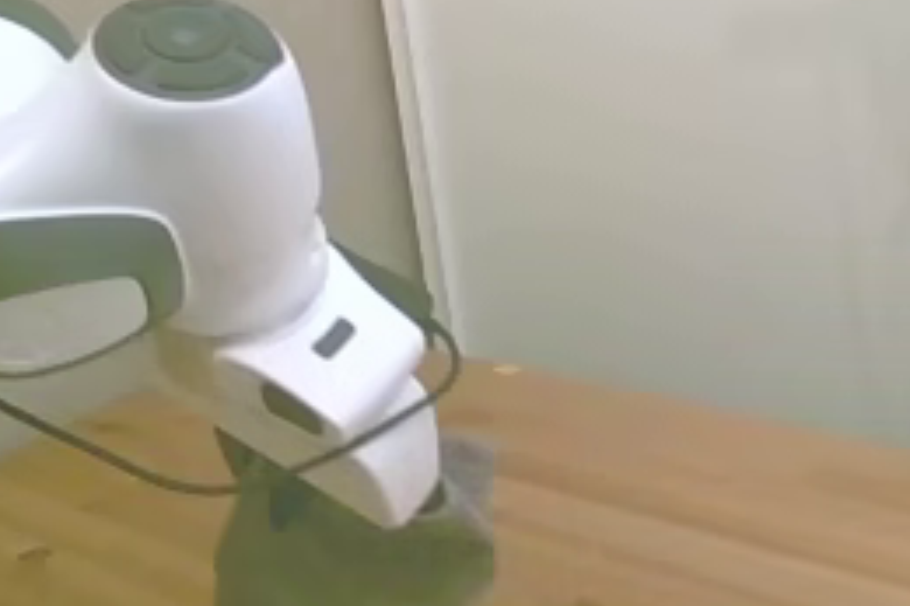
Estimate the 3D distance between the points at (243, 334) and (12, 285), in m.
0.11
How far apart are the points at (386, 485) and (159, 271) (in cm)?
15.9
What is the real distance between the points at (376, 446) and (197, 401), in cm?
12.6
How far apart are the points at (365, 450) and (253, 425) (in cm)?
8.8
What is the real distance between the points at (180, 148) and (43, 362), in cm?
10.2
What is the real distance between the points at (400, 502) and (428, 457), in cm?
2.4
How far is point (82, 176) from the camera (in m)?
0.50
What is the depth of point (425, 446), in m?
0.63
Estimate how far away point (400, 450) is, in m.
0.61
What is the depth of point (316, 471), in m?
0.65
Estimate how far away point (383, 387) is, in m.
0.59
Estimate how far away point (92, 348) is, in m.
0.53
